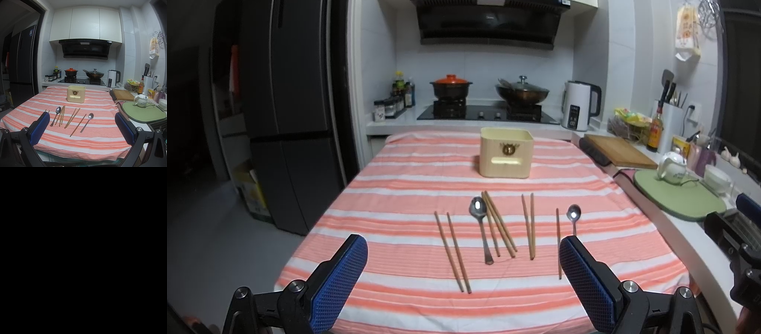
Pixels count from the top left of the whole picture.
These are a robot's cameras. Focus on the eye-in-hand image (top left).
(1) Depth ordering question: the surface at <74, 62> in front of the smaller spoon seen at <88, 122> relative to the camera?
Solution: No
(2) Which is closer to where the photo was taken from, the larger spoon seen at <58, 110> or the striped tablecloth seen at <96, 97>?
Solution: The larger spoon
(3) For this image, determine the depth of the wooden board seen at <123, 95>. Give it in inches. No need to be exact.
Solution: About 29in
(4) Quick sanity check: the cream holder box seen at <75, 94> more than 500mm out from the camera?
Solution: Yes
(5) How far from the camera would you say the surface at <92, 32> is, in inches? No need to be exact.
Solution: About 44in
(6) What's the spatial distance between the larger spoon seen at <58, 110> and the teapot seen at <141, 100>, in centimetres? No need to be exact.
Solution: About 63cm
